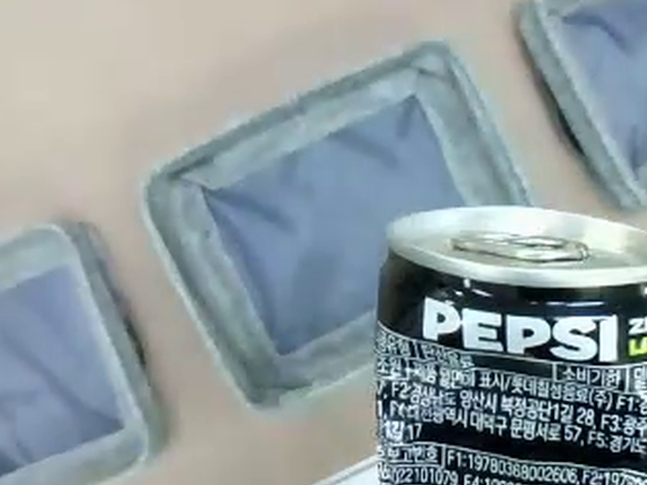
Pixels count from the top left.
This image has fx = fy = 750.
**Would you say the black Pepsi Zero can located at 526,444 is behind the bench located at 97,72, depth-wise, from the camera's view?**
no

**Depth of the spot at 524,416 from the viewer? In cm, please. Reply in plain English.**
Relative to the camera, the spot at 524,416 sits at a depth of 9.7 cm.

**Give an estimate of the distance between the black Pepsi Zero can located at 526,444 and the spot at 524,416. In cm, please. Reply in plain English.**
The direct distance between the black Pepsi Zero can located at 526,444 and the spot at 524,416 works out to 0.4 cm.

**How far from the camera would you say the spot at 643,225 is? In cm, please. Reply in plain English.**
The distance from the camera to the spot at 643,225 is 65.5 cm.

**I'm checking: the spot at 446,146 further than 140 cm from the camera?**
no

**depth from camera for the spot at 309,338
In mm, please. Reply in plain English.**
From where the picture was taken, the spot at 309,338 is about 659 mm away.

